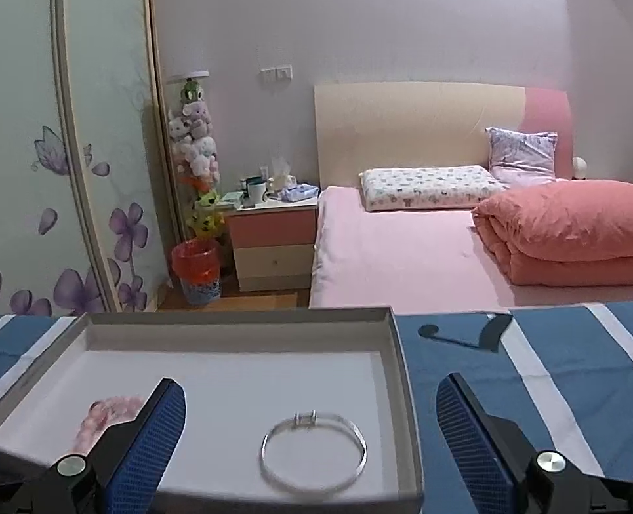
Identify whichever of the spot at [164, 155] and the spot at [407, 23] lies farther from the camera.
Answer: spot at [164, 155]
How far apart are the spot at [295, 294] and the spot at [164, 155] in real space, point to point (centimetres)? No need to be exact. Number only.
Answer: 109
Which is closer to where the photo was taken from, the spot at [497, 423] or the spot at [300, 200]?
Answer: spot at [497, 423]
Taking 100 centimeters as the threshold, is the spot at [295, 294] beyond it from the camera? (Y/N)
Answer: Y
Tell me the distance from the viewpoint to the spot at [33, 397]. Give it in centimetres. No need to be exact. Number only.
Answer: 28
